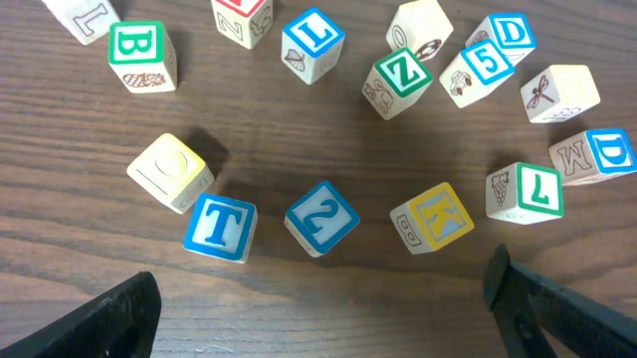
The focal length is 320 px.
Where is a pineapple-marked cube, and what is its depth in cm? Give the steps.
Position in the image: (142, 59)
Endpoints: (141, 22), (144, 93)
Span in pixels = sqrt((144 - 141)^2 + (93 - 22)^2) = 71 px
Physical span: about 4.1 cm
Depth = focal length * physical span / span in pixels = 320 * 4.1 / 71 = 18.5 cm
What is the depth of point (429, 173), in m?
0.218
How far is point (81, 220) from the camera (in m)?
0.183
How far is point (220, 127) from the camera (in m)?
0.210
